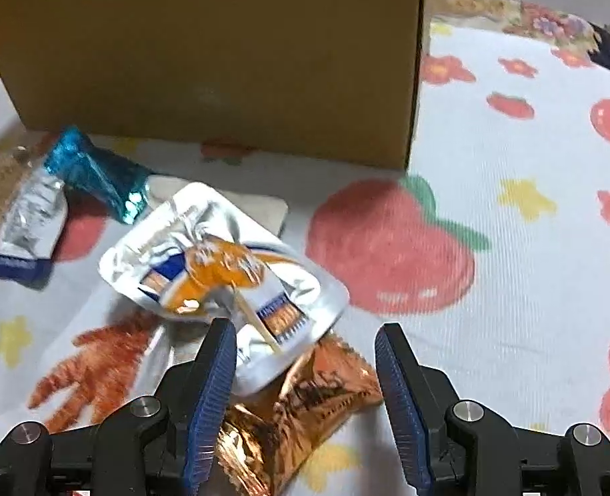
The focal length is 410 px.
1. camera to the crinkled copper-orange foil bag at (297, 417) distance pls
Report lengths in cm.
11.8
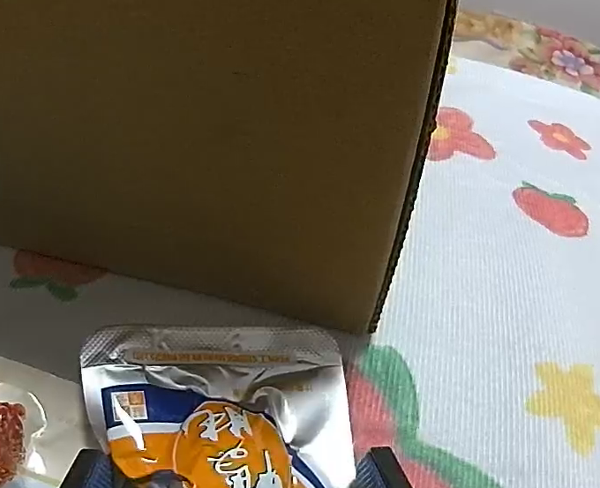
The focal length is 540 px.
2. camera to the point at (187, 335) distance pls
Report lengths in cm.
13.2
